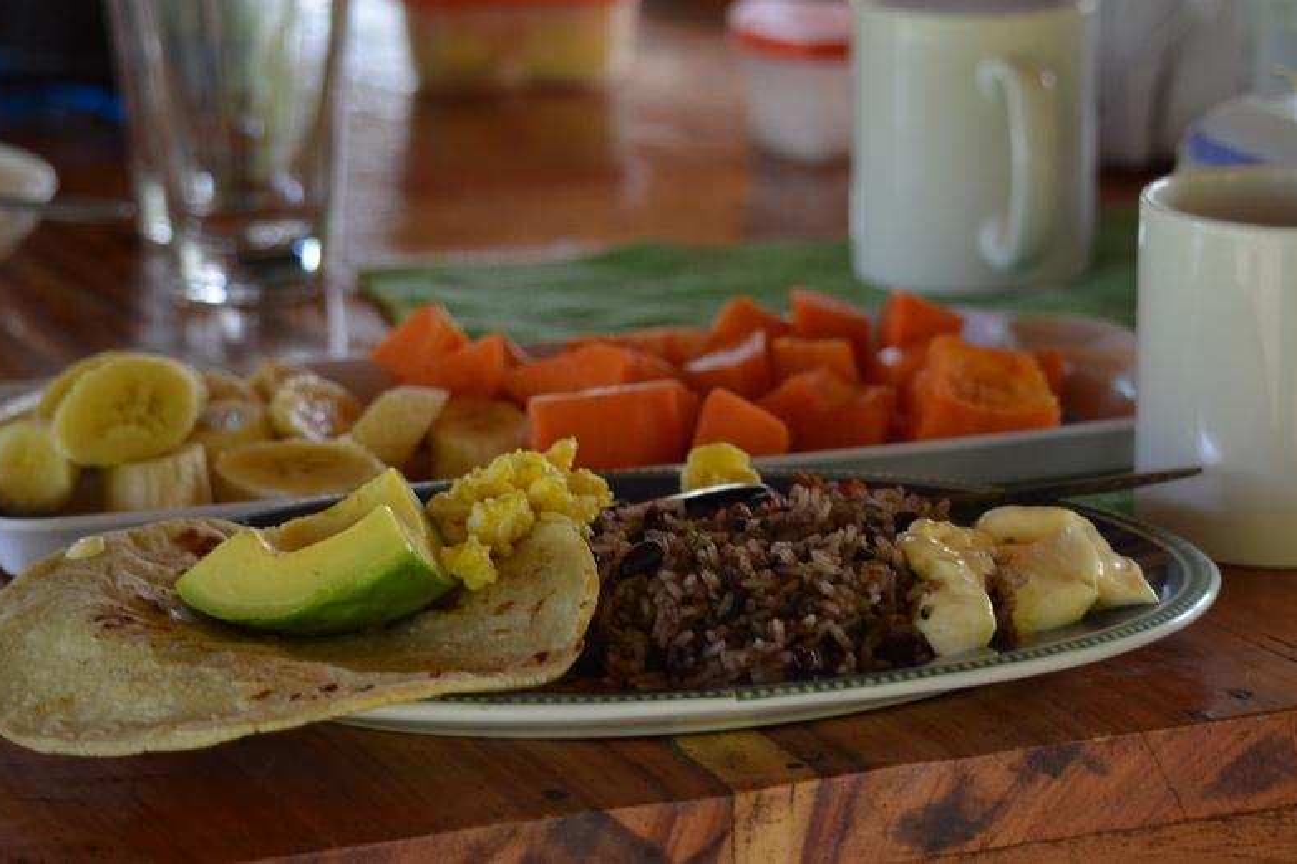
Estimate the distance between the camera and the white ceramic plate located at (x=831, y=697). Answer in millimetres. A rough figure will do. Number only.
849
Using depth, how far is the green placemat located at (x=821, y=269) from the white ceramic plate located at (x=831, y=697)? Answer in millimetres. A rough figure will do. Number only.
394
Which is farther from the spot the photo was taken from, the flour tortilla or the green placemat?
green placemat
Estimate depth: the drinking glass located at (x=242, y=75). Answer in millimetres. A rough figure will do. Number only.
1214
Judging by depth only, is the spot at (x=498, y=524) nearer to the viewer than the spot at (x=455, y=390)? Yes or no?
Yes.
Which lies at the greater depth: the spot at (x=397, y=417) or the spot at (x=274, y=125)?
spot at (x=274, y=125)
